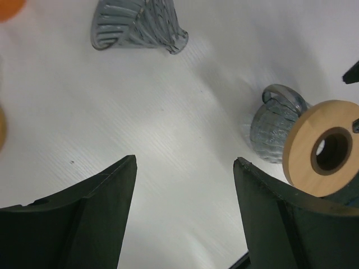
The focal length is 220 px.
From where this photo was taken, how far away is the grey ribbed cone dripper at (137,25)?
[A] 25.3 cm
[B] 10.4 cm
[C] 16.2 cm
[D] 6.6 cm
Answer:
A
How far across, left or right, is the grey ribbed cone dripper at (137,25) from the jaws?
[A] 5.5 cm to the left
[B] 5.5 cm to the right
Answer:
A
